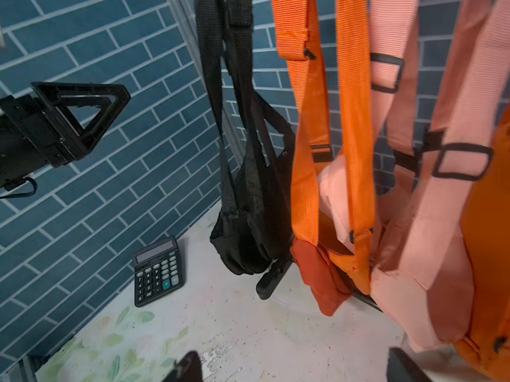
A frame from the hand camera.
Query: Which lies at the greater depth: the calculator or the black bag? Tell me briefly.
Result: The calculator.
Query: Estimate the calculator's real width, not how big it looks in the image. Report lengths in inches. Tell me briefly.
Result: 4.8 inches, roughly.
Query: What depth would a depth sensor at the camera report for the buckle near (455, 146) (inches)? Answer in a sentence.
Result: The camera is 8.4 inches from the buckle near (455, 146).
